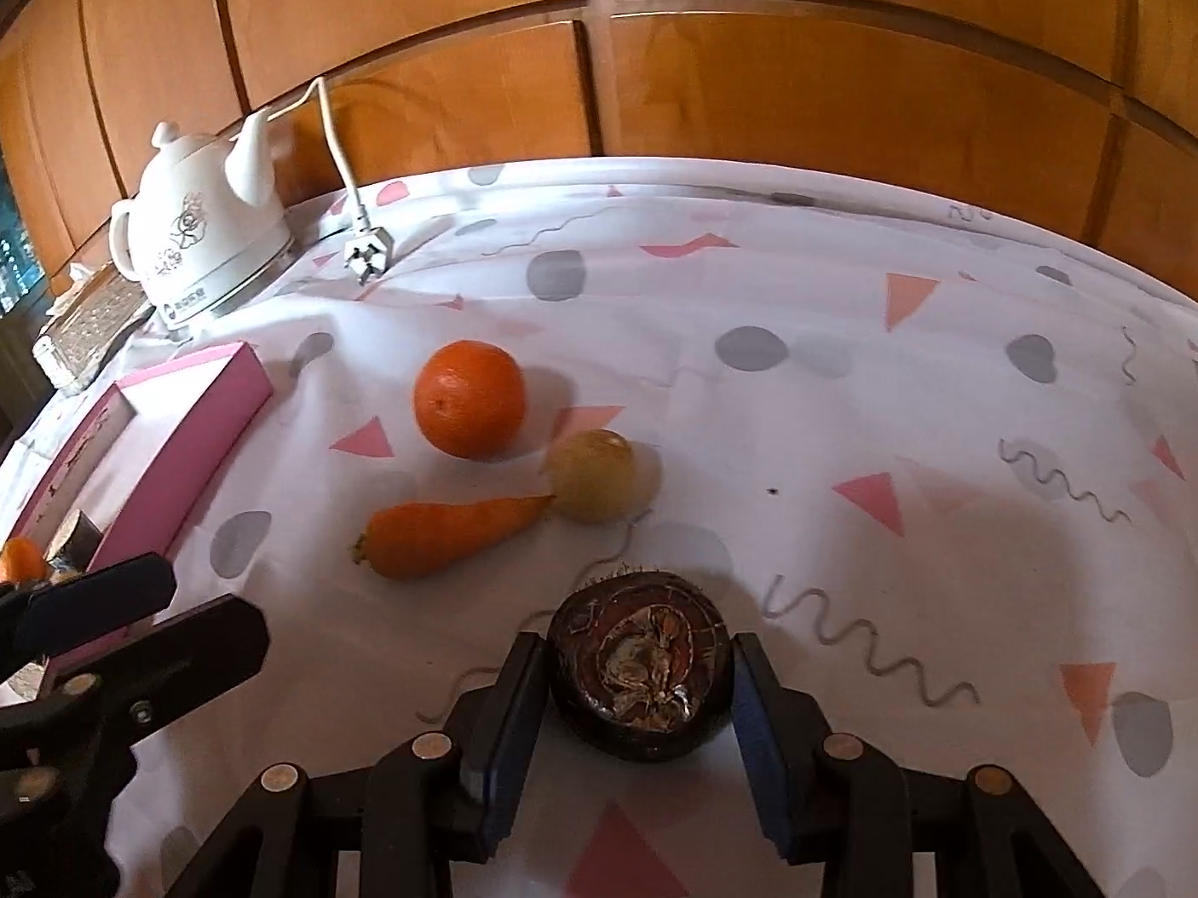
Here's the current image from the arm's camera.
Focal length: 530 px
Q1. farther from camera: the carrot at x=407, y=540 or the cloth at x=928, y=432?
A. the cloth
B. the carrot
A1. A.

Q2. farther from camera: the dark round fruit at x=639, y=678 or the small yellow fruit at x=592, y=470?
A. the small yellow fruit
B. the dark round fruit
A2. A.

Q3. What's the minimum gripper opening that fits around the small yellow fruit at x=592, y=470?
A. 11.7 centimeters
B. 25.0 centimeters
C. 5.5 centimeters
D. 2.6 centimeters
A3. D.

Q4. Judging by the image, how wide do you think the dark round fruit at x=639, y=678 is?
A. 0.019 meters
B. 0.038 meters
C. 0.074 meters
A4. B.

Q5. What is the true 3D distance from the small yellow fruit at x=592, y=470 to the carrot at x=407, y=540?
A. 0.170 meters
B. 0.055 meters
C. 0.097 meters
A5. B.

